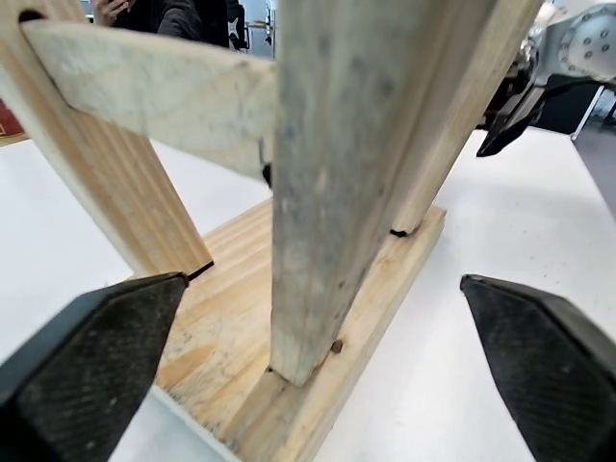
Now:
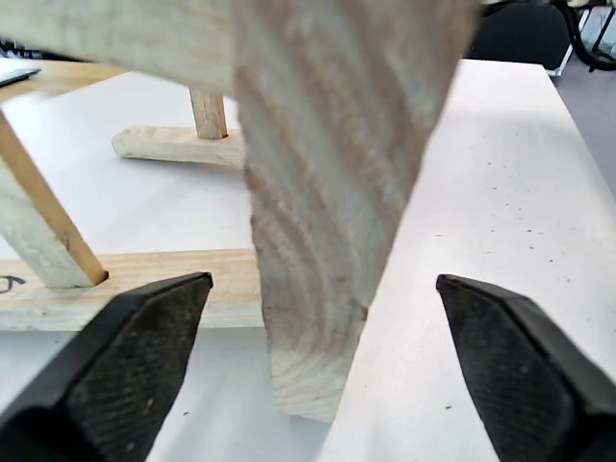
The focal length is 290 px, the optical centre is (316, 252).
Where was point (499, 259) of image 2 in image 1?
hidden
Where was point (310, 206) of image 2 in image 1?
moved
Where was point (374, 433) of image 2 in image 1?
out of view
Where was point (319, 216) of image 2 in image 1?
moved
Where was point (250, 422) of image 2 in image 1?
out of view
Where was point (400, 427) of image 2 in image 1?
out of view
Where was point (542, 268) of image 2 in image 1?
hidden
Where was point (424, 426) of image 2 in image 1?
out of view
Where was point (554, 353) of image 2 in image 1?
on the gripper
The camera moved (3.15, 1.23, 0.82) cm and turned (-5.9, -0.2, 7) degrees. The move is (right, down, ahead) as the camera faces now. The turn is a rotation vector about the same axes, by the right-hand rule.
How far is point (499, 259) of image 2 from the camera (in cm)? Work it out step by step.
Match in image 1: hidden, so can't triangulate
Depth ≈ 18.8 cm
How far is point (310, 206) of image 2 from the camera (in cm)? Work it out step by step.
Match in image 1: it moved, so can't triangulate
Depth ≈ 6.5 cm
